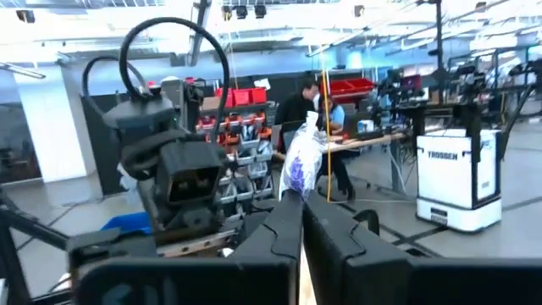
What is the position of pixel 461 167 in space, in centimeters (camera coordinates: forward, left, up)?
(211.9, -147.8, -10.8)

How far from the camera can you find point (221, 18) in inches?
174.58

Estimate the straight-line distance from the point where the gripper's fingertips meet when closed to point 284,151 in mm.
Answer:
2213

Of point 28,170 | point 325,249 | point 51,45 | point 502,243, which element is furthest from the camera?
point 28,170

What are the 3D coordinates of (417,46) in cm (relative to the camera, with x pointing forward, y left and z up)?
(502.7, -270.2, 198.8)

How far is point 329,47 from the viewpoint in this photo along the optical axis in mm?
4878

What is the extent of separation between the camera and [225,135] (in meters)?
2.241

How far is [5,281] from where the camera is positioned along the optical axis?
19.57 inches

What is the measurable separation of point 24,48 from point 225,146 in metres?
3.909

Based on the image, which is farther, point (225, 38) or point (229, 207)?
point (225, 38)

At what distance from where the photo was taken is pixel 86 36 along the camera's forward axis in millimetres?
3999

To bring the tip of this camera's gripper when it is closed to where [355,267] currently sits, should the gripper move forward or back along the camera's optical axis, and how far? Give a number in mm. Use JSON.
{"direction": "back", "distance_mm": 55}

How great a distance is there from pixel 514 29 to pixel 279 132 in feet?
14.143

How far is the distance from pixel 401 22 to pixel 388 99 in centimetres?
319.8

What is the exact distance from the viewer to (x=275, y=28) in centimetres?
467.0

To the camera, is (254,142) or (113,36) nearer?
(254,142)

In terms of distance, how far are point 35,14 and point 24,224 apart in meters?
4.393

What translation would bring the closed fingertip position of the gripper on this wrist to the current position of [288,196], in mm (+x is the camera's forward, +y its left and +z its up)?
(-13, 5, 4)

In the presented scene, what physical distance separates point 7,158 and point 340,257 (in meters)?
6.084

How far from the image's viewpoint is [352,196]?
315.5cm

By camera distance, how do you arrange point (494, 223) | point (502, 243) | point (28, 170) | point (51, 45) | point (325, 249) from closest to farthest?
point (325, 249) → point (502, 243) → point (494, 223) → point (51, 45) → point (28, 170)

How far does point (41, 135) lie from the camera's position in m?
4.439

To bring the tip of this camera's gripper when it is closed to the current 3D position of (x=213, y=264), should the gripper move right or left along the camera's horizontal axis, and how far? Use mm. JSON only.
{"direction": "left", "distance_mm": 18}

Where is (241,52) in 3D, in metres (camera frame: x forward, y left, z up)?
(4.644, 0.517, 1.724)

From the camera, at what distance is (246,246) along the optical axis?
0.205ft

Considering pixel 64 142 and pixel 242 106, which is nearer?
pixel 242 106

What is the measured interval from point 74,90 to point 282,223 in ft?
18.402
